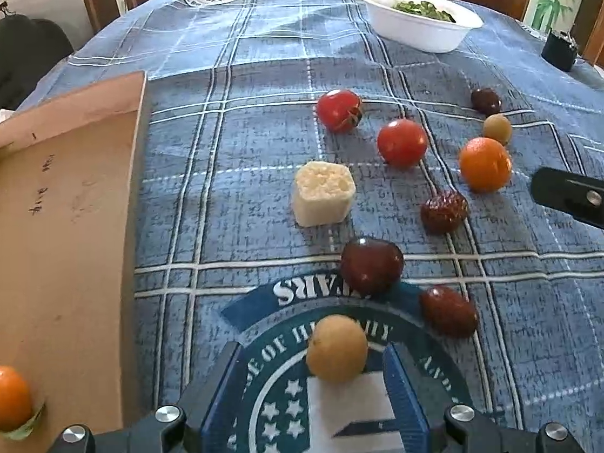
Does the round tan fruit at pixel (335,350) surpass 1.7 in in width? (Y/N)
N
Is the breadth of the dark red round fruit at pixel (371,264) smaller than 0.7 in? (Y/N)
N
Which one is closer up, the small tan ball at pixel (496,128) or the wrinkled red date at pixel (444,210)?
wrinkled red date
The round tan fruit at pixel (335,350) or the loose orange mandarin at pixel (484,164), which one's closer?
round tan fruit
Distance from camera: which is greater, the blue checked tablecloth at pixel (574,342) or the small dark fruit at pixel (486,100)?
small dark fruit
